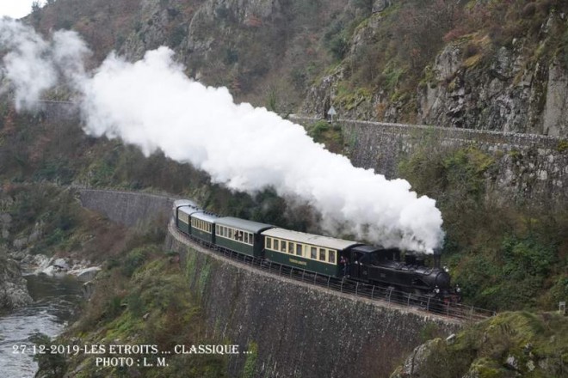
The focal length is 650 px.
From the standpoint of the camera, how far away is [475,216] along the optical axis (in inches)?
1097

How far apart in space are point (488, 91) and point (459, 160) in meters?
5.52

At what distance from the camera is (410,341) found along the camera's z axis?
888 inches

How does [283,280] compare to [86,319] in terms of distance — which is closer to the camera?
[283,280]

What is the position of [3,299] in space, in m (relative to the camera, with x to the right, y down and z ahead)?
(-22.62, 8.93, 52.72)

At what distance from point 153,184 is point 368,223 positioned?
49.2 metres

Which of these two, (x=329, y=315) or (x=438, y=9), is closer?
(x=329, y=315)

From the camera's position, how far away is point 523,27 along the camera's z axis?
108 ft

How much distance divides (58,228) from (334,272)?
55.5m

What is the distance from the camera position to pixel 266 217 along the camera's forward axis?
3900 centimetres

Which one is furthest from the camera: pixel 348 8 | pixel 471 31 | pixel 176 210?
pixel 348 8

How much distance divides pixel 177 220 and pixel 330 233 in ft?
58.4

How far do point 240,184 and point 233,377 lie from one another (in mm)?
15221

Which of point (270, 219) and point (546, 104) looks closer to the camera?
point (546, 104)

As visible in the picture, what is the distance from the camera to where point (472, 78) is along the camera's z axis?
34.9m

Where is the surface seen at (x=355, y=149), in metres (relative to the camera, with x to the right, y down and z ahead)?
(4.54, -2.47, 41.25)

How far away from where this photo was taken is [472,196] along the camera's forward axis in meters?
29.2

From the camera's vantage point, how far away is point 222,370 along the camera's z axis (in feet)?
98.1

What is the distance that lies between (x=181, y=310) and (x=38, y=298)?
80.6 ft

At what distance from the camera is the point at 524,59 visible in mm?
32094

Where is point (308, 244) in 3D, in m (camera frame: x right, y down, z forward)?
(1.10, 2.49, 29.34)

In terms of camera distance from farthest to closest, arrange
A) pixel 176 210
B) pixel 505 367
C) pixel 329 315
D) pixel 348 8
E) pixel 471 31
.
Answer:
pixel 348 8, pixel 176 210, pixel 471 31, pixel 329 315, pixel 505 367

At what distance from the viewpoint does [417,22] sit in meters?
45.6
